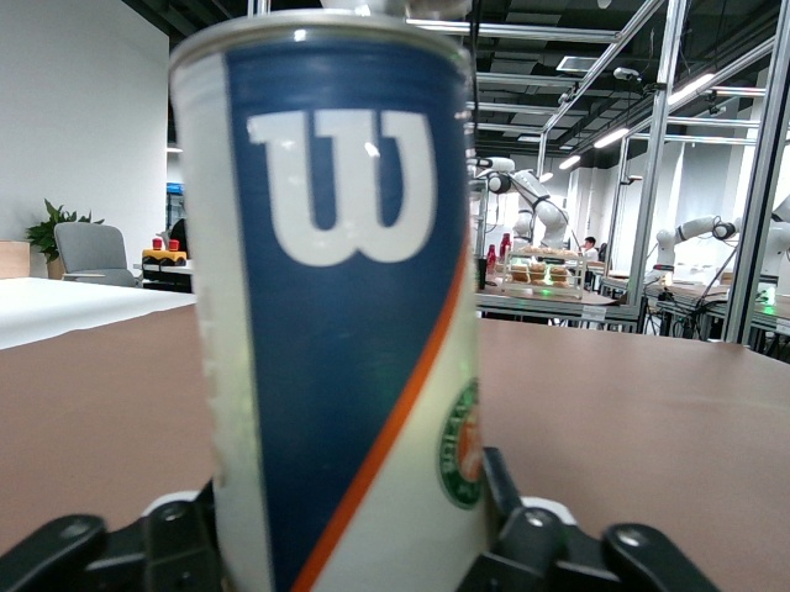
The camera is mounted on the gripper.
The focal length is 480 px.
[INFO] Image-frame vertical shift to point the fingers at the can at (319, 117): up
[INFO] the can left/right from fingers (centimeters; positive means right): -0.3
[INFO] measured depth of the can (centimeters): 8.0
